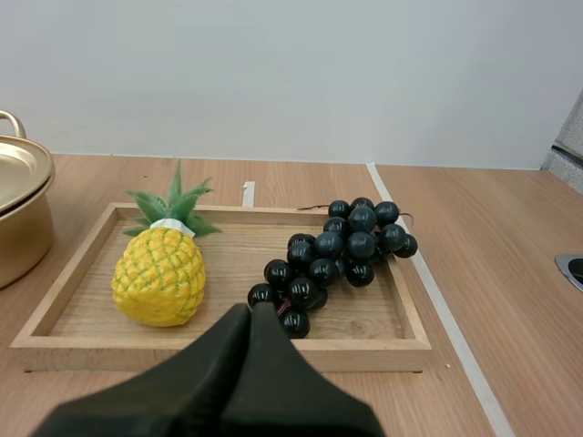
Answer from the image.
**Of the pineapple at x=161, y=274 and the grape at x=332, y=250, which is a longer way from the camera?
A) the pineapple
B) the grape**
B

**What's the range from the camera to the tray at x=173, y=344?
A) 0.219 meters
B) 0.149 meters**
A

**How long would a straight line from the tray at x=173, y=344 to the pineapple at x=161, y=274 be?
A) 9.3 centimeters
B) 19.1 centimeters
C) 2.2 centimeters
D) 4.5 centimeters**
D

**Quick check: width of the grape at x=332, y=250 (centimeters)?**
2.0 centimeters

